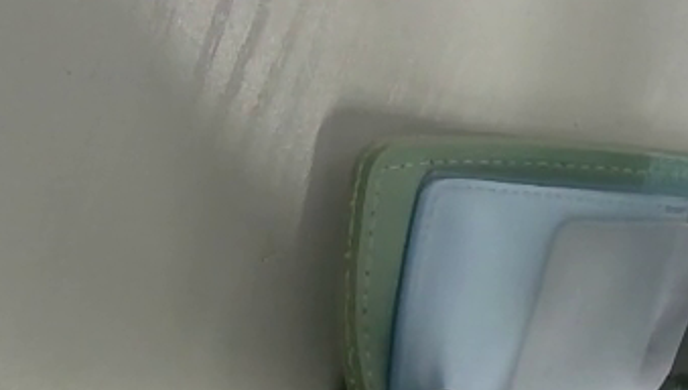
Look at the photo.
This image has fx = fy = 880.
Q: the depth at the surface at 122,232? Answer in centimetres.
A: about 12.0 centimetres
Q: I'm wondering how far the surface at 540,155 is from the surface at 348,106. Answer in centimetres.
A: about 3.5 centimetres
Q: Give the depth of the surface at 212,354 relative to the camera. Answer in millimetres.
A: about 132 millimetres
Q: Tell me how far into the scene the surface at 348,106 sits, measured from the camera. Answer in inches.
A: about 4.9 inches
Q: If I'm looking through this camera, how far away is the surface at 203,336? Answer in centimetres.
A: about 13.1 centimetres
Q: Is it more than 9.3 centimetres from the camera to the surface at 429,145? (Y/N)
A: Y
